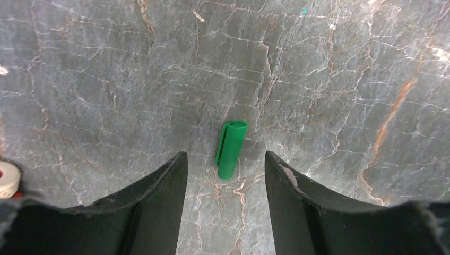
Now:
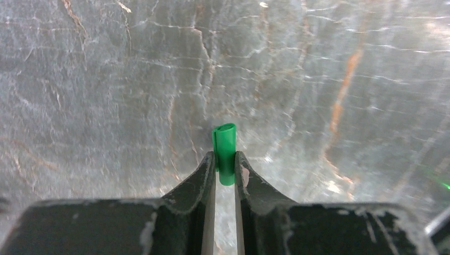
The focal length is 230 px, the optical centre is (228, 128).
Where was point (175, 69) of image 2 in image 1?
[236, 81]
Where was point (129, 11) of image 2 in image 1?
[202, 20]
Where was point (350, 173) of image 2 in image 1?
[383, 194]
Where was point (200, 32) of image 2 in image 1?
[267, 47]
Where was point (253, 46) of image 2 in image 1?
[315, 65]
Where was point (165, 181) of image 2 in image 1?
[204, 189]
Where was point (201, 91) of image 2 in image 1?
[257, 103]
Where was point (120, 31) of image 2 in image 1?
[190, 38]
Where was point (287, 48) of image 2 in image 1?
[347, 70]
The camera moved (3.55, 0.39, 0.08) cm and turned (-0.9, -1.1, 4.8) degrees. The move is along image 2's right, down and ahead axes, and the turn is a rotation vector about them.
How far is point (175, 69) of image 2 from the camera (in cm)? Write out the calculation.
In image 1: (236, 81)
Lens distortion: small
Without the rotation = (236, 81) rotated by (0.9, 1.1, -4.8) degrees = (236, 77)
Parallax in x = 236 - 175 = 61 px
Pixels from centre = 236 - 228 = 8 px
Depth = (focal length * move right - pixels from centre * move ahead) / parallax = (230 * 3.55 - 8 * 0.08) / 61 = (816.5 - 0.64) / 61 = 815.86 / 61 = 13.4 cm
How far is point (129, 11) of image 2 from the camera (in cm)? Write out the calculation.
In image 1: (202, 20)
Lens distortion: small
Without the rotation = (202, 20) rotated by (0.9, 1.1, -4.8) degrees = (197, 18)
Parallax in x = 197 - 129 = 68 px
Pixels from centre = 197 - 228 = -31 px
Depth = (focal length * move right - pixels from centre * move ahead) / parallax = (230 * 3.55 - (-31) * 0.08) / 68 = (816.5 - (-2.48)) / 68 = 818.98 / 68 = 12.0 cm
